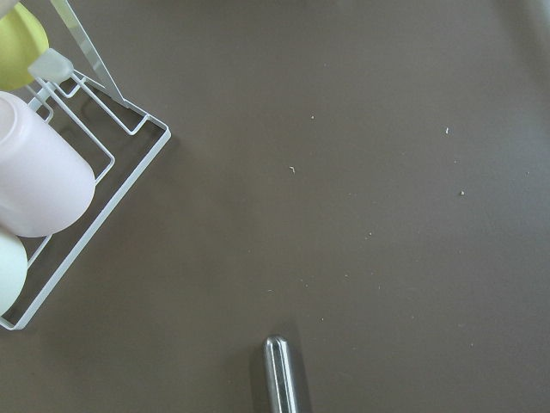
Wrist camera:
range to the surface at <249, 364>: 36 centimetres
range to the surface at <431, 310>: 38 centimetres
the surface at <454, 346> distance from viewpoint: 37 centimetres
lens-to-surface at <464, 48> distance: 47 centimetres
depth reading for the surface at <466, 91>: 45 centimetres
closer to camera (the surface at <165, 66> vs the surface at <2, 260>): the surface at <2, 260>
